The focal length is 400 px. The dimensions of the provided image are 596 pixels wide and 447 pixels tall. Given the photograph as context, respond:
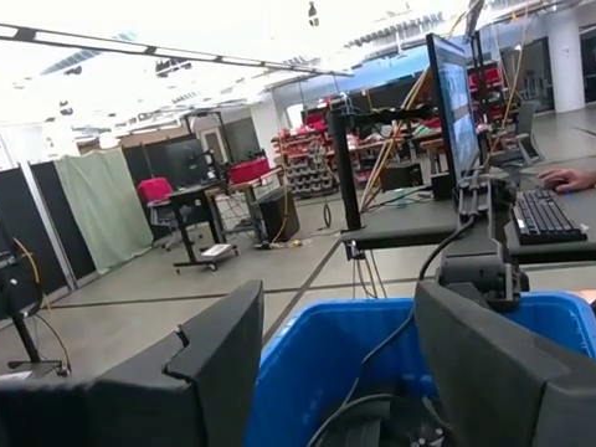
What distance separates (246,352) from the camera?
8.4 cm

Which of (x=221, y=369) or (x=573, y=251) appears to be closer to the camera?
(x=221, y=369)

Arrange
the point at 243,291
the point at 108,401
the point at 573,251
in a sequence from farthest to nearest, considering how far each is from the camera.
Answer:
1. the point at 573,251
2. the point at 243,291
3. the point at 108,401

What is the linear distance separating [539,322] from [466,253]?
22.1 cm

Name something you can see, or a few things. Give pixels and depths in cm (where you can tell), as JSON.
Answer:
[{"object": "monitor", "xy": [456, 99]}, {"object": "blue bin", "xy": [325, 335], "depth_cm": 74.9}, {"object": "green curtain", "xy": [108, 205]}]

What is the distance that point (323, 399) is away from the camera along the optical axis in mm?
723

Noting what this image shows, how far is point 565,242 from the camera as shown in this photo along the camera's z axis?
108.1 centimetres

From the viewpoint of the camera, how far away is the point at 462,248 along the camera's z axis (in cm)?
47.4

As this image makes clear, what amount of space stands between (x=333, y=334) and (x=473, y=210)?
0.357 meters

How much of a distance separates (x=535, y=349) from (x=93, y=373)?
3450 millimetres

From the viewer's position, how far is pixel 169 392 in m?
0.049

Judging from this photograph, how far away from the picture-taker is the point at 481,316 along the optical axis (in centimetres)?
8.1

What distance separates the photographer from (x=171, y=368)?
61mm

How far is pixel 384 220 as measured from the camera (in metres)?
1.430

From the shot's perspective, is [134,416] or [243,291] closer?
[134,416]

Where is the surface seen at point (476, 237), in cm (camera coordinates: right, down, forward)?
(21.8, 1.7, 48.8)

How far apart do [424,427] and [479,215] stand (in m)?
0.343

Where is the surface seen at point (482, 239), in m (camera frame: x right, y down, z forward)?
(0.221, 0.019, 0.477)
